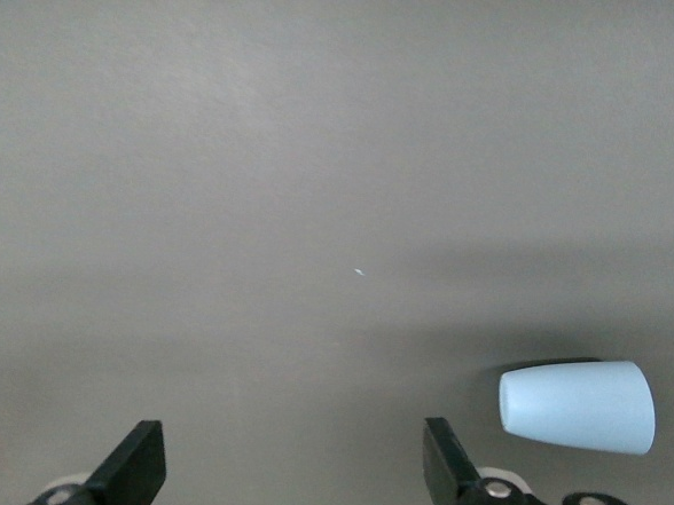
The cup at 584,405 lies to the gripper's right.
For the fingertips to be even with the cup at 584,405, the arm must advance 7.6 inches.
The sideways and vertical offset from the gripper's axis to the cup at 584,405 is 8.8 inches to the right and 2.3 inches down.
